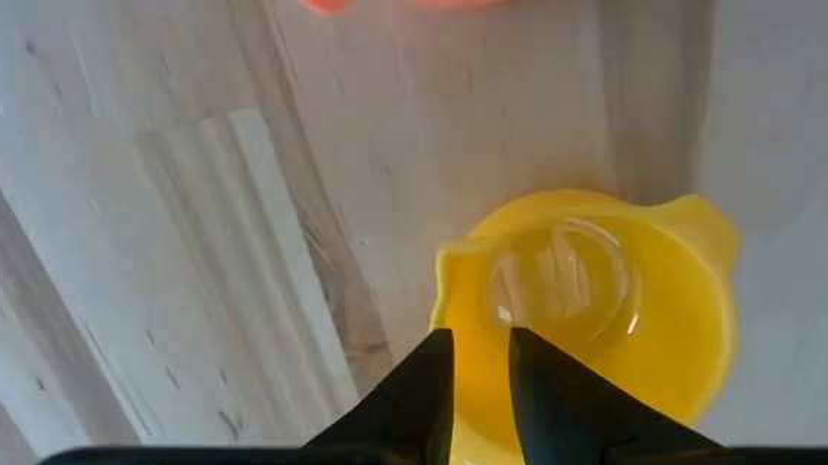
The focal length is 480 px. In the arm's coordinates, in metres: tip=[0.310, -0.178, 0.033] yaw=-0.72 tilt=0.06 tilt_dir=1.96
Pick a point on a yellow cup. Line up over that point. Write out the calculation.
Yellow cup: pixel (584, 267)
Where the gripper would land: (484, 310)
Gap right in the picture ~ 0.028 m
Gap up in the picture ~ 0.010 m
Picture right, in the arm's axes = (cos(yaw), sin(yaw)) = (cos(-0.72), sin(-0.72)) = (0.752, -0.659)
Picture up, in the arm's axes = (-sin(yaw), cos(yaw)) = (0.659, 0.752)
Move = gap right * picture right + gap up * picture up = 0.028 * (0.752, -0.659) + 0.010 * (0.659, 0.752) = (0.028, -0.011) m
Goal = tip + move = (0.310, -0.178) + (0.028, -0.011) = (0.338, -0.189) m
Length of the move = sqrt(0.028**2 + (-0.011)**2) = 0.030 m
Lined up already (within 0.02 m)? 0.030 >= 0.02, so no
